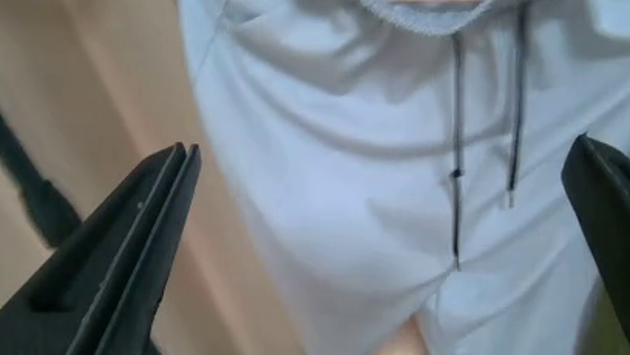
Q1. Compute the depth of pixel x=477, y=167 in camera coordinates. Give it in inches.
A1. 14.6in, roughly.

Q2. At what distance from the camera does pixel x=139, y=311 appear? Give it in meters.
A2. Roughly 0.114m from the viewpoint.

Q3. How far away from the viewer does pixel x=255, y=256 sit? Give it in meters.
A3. Close to 0.743m.

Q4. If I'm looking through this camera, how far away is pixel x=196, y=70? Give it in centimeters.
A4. I'd estimate 51.8cm.

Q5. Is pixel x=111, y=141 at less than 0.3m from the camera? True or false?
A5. False.

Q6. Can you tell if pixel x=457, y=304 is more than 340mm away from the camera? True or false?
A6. True.

